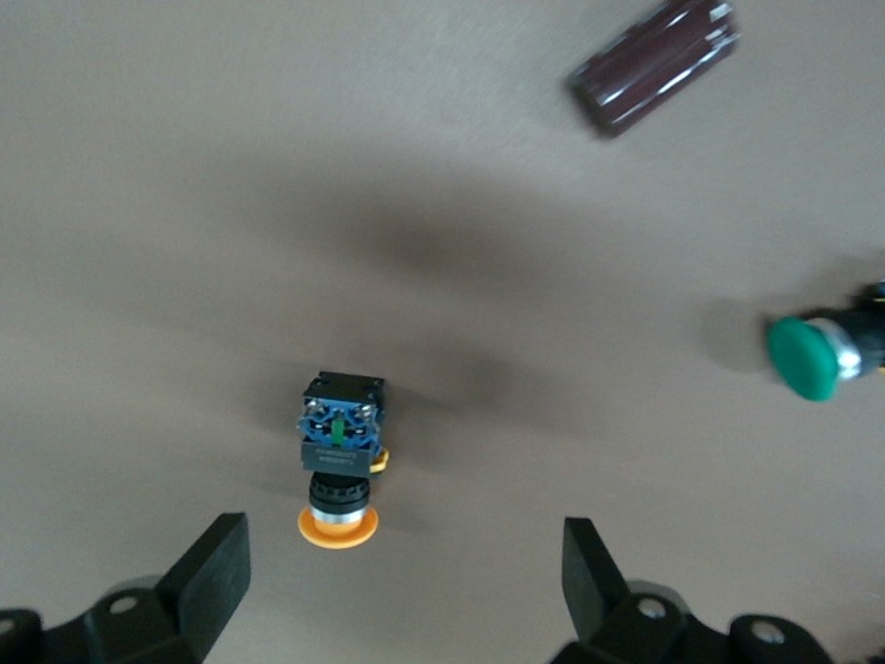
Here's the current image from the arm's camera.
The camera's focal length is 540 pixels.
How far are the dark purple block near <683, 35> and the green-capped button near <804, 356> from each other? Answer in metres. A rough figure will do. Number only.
0.14
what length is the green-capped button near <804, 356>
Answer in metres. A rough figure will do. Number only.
0.04
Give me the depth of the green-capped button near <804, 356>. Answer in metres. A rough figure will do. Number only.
0.23
